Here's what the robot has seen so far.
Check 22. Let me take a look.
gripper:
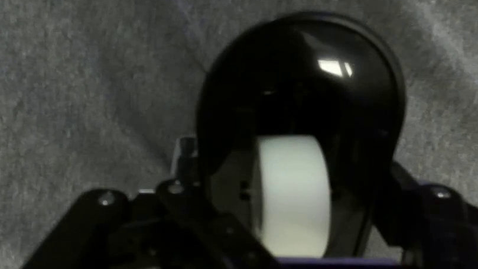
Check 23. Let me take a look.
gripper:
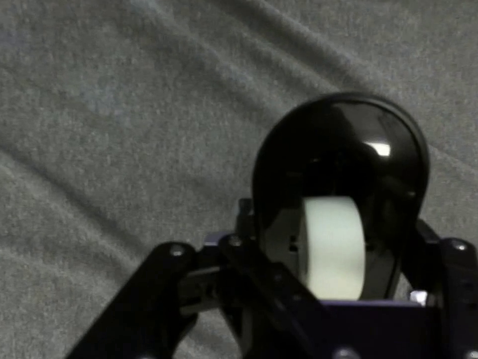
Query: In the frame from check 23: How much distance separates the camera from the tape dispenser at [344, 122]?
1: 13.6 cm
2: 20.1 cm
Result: 1
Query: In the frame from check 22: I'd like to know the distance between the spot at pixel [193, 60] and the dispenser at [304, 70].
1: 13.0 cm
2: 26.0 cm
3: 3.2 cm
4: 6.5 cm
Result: 4
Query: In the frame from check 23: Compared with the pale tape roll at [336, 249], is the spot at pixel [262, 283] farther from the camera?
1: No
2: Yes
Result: 1
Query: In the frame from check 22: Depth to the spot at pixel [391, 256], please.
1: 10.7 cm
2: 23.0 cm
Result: 2
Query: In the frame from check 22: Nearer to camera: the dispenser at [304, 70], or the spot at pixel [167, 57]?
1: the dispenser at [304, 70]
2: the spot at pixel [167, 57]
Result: 1
